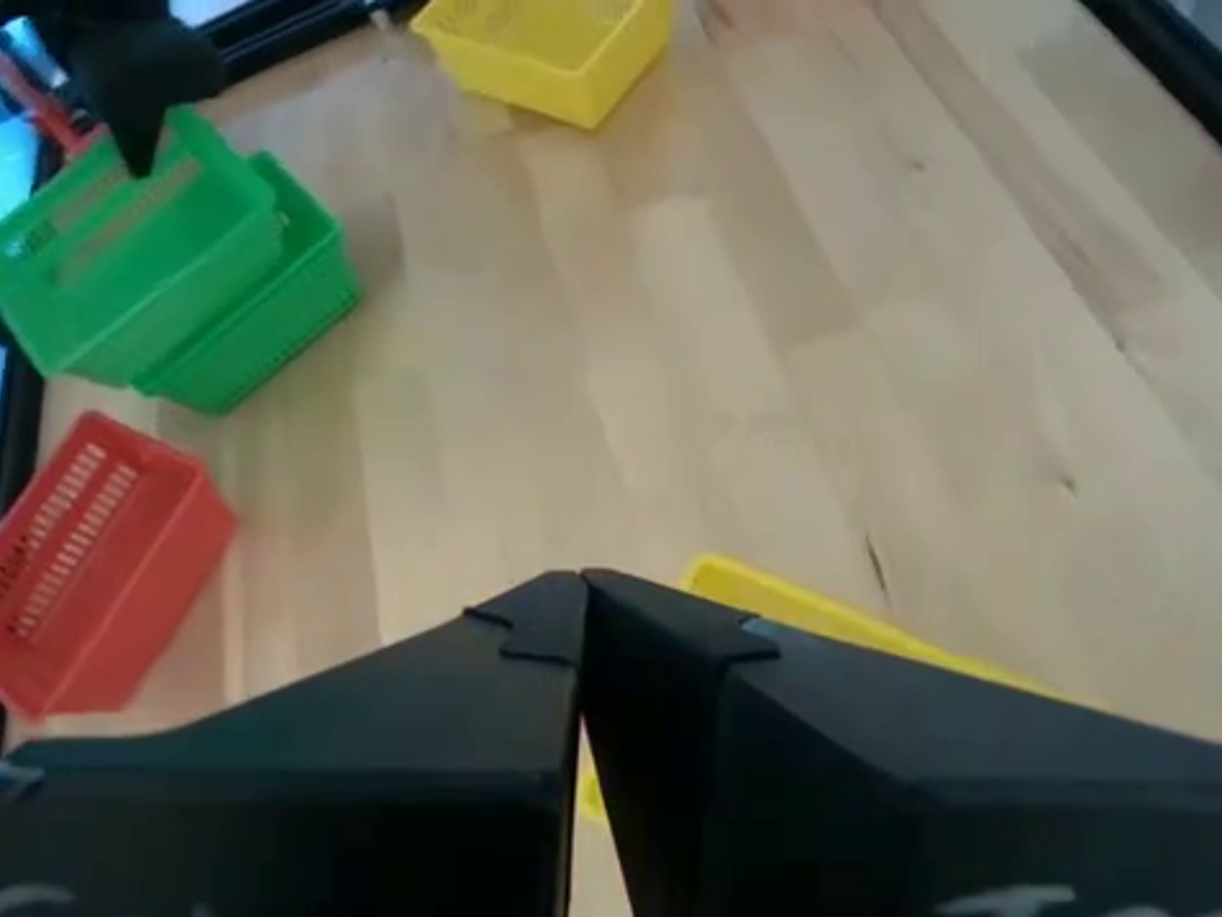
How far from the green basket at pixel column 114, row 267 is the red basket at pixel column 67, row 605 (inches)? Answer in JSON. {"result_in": 8.3}
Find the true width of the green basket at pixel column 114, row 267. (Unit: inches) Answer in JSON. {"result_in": 6.5}
